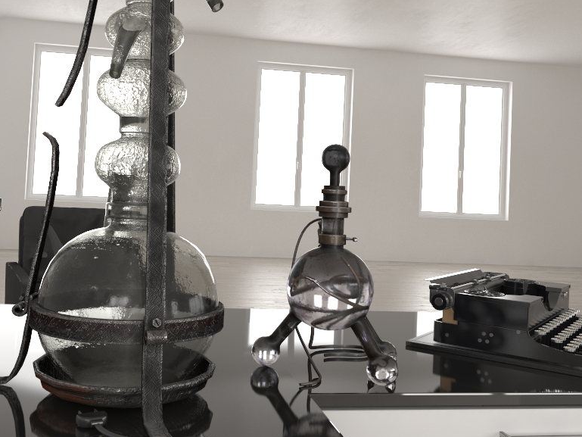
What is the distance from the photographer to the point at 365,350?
0.89 metres

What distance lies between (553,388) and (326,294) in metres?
0.33

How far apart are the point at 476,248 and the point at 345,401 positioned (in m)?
12.3

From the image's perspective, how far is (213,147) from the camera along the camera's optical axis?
37.8ft

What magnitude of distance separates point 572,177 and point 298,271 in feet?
43.8

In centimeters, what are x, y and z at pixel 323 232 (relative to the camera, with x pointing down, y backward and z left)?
(2, -92, -4)

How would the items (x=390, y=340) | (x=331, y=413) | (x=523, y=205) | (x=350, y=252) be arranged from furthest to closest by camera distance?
(x=523, y=205) → (x=390, y=340) → (x=350, y=252) → (x=331, y=413)

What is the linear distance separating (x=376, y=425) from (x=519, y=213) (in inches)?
502

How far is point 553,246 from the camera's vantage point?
1307cm

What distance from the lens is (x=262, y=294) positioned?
7.47m

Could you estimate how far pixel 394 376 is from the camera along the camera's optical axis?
2.87 feet

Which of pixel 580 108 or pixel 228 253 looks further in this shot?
pixel 580 108

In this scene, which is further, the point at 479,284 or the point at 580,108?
the point at 580,108

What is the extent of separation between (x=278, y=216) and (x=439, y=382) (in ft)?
35.9

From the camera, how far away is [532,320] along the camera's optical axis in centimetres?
107

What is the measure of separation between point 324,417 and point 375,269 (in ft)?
33.3

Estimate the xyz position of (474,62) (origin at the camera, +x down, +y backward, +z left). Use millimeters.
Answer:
(-2926, -12555, -3445)

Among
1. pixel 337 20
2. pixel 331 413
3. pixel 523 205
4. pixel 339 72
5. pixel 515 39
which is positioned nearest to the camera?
pixel 331 413

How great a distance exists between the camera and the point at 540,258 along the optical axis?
1302cm

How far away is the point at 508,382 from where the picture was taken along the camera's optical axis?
94 centimetres

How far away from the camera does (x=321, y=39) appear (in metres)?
11.4

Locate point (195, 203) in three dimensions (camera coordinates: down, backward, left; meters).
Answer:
(-0.26, -11.50, 1.65)

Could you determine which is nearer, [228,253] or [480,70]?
[228,253]
